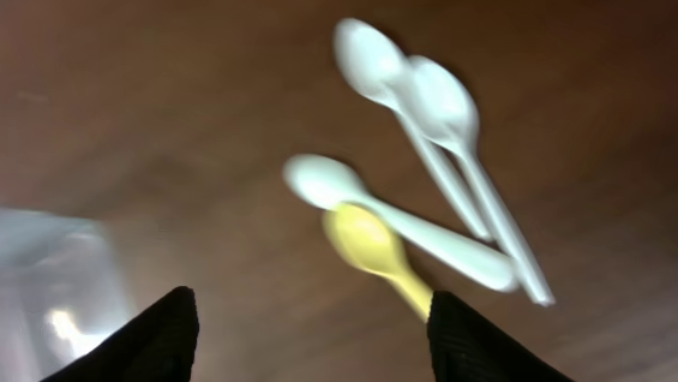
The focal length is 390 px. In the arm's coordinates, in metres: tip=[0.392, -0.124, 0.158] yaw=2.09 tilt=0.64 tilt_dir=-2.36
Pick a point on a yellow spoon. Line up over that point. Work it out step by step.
Yellow spoon: pixel (367, 244)
Spot straight below the gripper: (362, 263)
Gap right in the picture ≈ 0.003 m
Gap up in the picture ≈ 0.012 m
Picture right, in the arm's axes = (cos(yaw), sin(yaw)) = (cos(2.09), sin(2.09)) = (-0.496, 0.868)
Picture up, in the arm's axes = (-sin(yaw), cos(yaw)) = (-0.868, -0.496)
Move = gap right * picture right + gap up * picture up = 0.003 * (-0.496, 0.868) + 0.012 * (-0.868, -0.496) = (-0.012, -0.003) m
New position = tip + move = (0.392, -0.124) + (-0.012, -0.003) = (0.380, -0.127) m
Length of the move = sqrt((-0.012)^2 + (-0.003)^2) = 0.012 m
Lined up already (within 0.02 m)? 0.012 < 0.02, so yes
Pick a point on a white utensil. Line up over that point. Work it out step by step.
White utensil: pixel (322, 179)
Spot straight below the gripper: (362, 263)
Gap right in the picture ≈ -0.027 m
Gap up in the picture ≈ 0.057 m
Picture right, in the arm's axes = (cos(yaw), sin(yaw)) = (cos(2.09), sin(2.09)) = (-0.496, 0.868)
Picture up, in the arm's axes = (-sin(yaw), cos(yaw)) = (-0.868, -0.496)
Move = gap right * picture right + gap up * picture up = -0.027 * (-0.496, 0.868) + 0.057 * (-0.868, -0.496) = (-0.036, -0.052) m
New position = tip + move = (0.392, -0.124) + (-0.036, -0.052) = (0.356, -0.176) m
Length of the move = sqrt((-0.036)^2 + (-0.052)^2) = 0.063 m
Lined up already (within 0.02 m)? 0.063 >= 0.02, so no
